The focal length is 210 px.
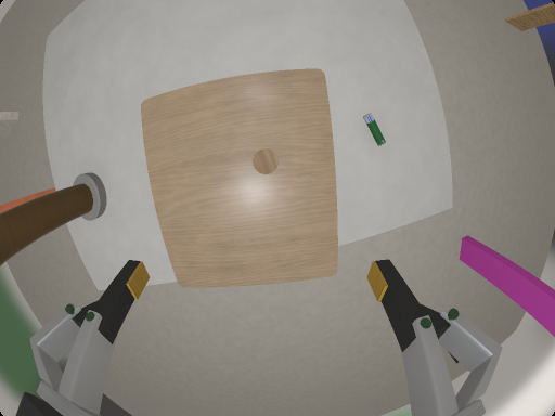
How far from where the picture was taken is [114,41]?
22.8 cm

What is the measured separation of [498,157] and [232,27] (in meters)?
2.095

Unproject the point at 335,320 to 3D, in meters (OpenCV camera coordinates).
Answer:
(0.424, 0.821, 1.382)

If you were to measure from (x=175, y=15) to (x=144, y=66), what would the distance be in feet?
0.344

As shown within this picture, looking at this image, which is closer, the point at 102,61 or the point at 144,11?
the point at 144,11

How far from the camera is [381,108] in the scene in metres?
0.281

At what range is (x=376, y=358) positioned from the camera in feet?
5.147

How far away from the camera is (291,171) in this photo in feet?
0.995

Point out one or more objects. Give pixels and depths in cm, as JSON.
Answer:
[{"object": "battery", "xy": [374, 129], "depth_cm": 27.7}, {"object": "cylinder", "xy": [266, 161], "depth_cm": 27.1}]

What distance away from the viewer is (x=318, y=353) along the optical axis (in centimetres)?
149.1

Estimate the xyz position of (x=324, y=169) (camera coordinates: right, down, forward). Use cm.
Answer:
(6.9, -5.6, 30.3)

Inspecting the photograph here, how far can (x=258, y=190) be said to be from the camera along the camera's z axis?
309 millimetres

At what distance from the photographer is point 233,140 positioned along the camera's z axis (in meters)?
0.289

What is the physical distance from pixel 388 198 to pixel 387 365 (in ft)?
7.748

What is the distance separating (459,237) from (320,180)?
1672mm

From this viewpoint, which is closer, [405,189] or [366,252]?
[405,189]

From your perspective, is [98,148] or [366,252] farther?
[366,252]

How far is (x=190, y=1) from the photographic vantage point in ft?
0.723
